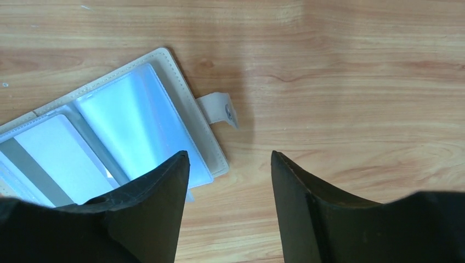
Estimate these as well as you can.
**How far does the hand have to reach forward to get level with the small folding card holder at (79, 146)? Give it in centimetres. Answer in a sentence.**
The approach-axis offset between the TCP and the small folding card holder at (79, 146) is 1.9 centimetres.

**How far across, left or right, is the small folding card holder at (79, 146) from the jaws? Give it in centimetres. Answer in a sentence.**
To line the gripper up with the small folding card holder at (79, 146), it needs to move 10.5 centimetres to the left.

